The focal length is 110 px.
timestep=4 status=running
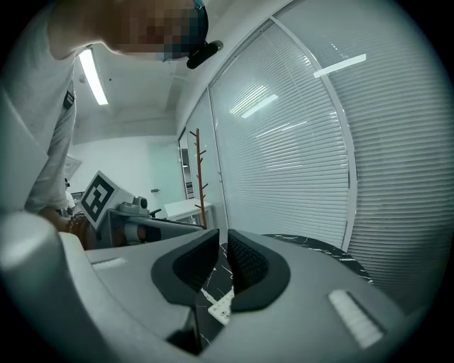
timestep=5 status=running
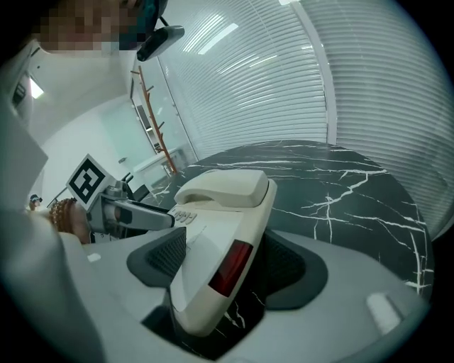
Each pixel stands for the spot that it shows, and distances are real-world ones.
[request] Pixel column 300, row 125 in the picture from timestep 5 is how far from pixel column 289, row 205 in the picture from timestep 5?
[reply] 42.6 cm
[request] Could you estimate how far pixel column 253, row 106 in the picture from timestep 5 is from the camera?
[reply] 48.5 cm
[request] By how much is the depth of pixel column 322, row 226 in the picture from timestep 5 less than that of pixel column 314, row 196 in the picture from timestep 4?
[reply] 37.6 cm
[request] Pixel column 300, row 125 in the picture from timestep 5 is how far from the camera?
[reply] 39.5 cm
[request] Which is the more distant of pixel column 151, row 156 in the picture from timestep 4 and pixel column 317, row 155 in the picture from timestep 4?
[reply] pixel column 151, row 156 in the picture from timestep 4
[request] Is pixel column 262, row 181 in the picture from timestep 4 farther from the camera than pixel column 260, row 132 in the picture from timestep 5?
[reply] yes
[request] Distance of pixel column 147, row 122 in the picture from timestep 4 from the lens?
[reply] 251.7 cm
